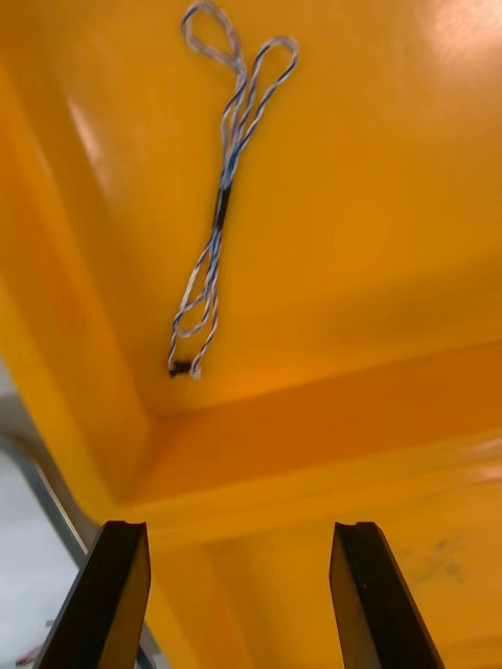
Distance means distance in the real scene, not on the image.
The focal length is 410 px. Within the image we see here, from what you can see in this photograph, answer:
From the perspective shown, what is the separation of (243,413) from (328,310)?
0.241ft

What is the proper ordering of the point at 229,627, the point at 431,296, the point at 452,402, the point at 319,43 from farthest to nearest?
the point at 229,627 → the point at 431,296 → the point at 452,402 → the point at 319,43

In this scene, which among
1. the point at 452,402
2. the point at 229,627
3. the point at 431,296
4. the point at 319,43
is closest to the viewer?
the point at 319,43

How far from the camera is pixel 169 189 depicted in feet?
0.645

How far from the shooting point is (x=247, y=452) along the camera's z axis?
202 mm

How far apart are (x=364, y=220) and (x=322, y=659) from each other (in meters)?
0.348

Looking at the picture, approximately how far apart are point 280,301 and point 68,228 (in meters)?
0.112

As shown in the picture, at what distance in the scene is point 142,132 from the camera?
7.37 inches

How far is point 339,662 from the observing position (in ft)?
1.098

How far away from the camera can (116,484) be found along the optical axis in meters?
0.191

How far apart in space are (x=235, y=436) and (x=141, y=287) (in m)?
0.091

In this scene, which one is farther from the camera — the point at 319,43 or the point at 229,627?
the point at 229,627

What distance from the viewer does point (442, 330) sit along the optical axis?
22.5 centimetres

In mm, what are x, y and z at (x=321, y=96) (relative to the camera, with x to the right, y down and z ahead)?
(35, -105, 182)

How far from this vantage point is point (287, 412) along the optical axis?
0.222 m

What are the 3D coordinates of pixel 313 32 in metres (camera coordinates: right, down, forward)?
(0.030, -0.127, 0.172)

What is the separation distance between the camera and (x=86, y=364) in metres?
0.191

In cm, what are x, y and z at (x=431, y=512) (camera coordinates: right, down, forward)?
(12.7, 12.0, 27.4)

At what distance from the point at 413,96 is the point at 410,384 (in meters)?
0.137

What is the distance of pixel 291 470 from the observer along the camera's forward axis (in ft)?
0.604

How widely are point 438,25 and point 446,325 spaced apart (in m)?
0.138

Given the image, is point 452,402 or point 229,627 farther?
point 229,627

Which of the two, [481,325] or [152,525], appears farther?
[481,325]
